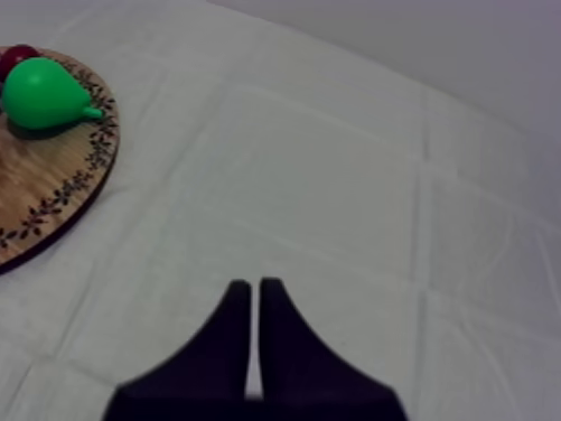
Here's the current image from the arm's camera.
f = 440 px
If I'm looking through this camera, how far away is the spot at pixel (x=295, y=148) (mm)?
423 mm from the camera.
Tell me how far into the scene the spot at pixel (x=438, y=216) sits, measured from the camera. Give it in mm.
That's 412 mm.
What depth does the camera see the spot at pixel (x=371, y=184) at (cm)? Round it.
Depth: 42 cm.
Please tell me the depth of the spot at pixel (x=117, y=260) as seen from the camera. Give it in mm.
Looks like 291 mm.
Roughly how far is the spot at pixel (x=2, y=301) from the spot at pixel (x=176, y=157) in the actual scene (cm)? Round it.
My estimate is 20 cm.
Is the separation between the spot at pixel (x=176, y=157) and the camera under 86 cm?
yes
